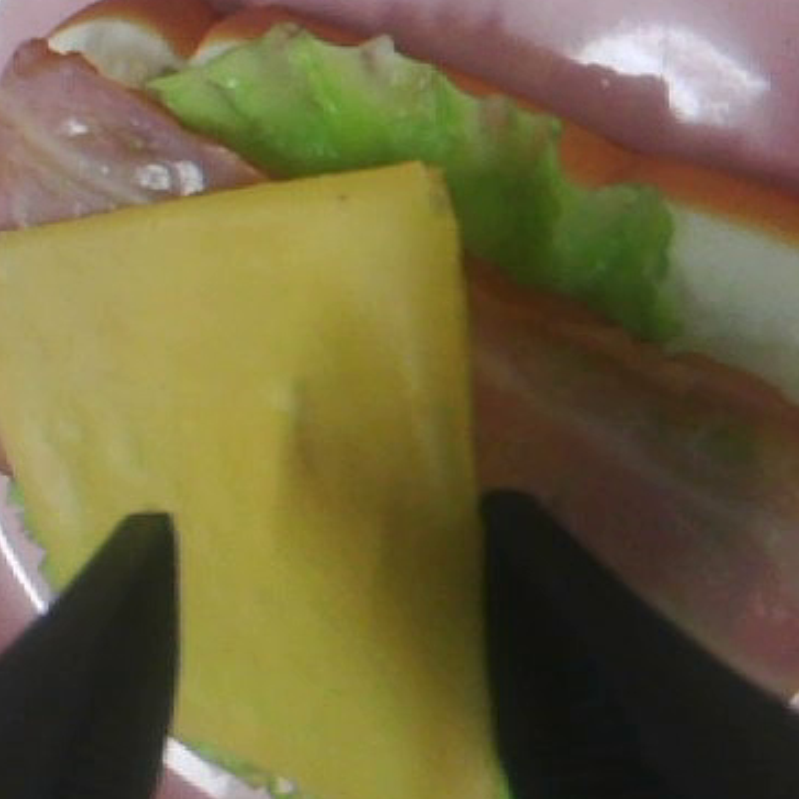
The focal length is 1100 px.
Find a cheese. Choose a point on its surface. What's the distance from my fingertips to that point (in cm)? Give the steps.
Where the fingertips would meet: at (308, 583), depth ≈ 12.0 cm
Cheese: at (241, 359), depth ≈ 12.8 cm
Forward = object depth − fingertip depth = 12.8 − 12.0 = 0.8 cm
Right of the fingertips ≈ -0.8 cm
Down from the fingertips ≈ -2.4 cm
Total distance = √(forward² + right² + down²) = √(0.8² + (-0.8)² + (-2.4)²) = 2.7 cm
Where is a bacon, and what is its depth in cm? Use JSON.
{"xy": [729, 502], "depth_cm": 12.5}
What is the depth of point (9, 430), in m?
0.170
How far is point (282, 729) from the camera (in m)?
0.138
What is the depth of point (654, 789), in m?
0.068
